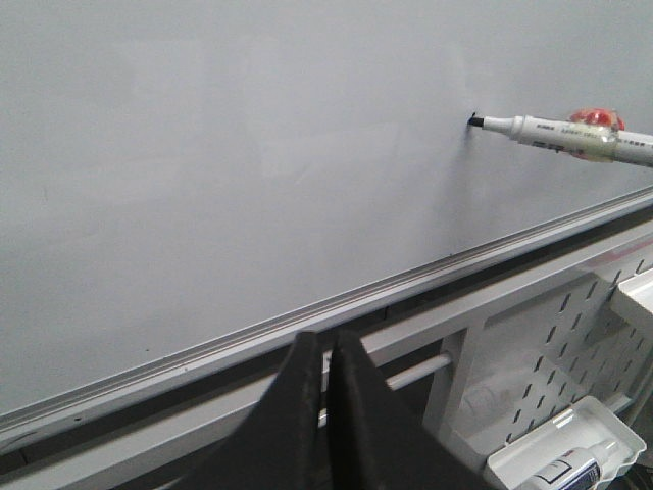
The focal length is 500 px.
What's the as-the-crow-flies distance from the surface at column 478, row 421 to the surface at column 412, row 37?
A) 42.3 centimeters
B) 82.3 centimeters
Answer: A
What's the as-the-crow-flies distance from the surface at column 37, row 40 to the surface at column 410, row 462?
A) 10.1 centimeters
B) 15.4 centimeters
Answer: B
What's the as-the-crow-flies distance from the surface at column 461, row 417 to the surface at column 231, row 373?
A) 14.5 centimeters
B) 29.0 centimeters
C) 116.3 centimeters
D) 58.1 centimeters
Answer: B
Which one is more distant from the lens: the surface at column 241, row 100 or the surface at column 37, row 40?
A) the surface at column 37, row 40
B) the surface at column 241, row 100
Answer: B
